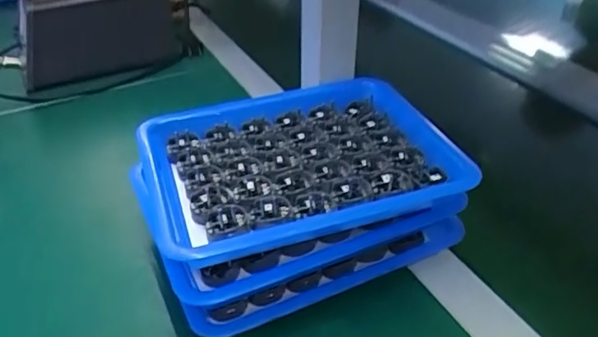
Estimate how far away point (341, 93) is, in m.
0.378
